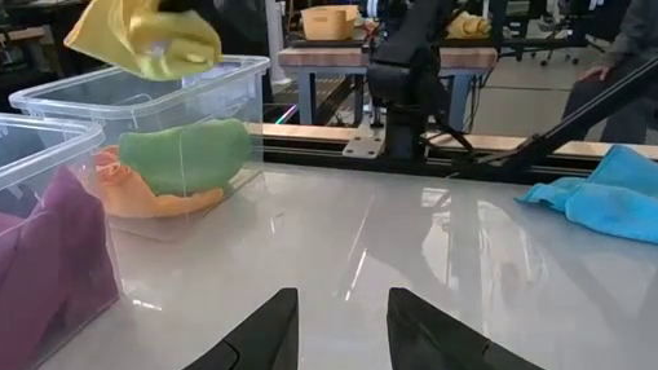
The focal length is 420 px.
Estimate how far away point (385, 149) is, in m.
0.59
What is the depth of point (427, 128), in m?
0.57
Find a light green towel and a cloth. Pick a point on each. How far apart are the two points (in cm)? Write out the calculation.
Light green towel: pixel (186, 159), depth ≈ 45.3 cm
Cloth: pixel (635, 202), depth ≈ 42.7 cm
Difference in the image plane ≈ 47.1 cm
Depth difference = 45.3 - 42.7 = 2.6 cm
Total distance = √(difference in the image plane² + depth difference²) = √(47.1² + 2.6²) = 47.2 cm
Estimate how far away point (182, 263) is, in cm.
42.5
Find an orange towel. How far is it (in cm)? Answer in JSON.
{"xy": [129, 199], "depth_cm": 44.7}
